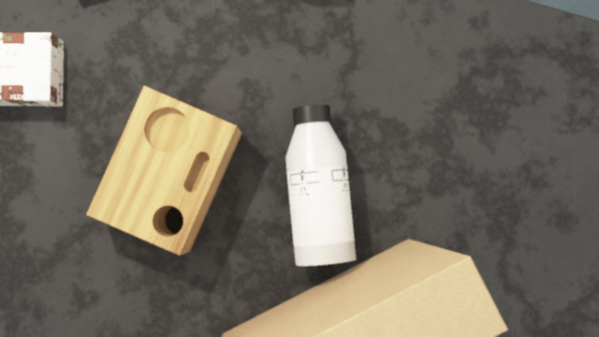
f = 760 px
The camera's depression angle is 87 deg.
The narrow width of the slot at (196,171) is 0.011m.
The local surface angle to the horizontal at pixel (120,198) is 0 deg.
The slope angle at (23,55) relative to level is 0 deg.
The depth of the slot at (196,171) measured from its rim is 0.012m.
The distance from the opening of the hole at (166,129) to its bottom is 0.009m.
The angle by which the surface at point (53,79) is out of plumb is 1 deg.
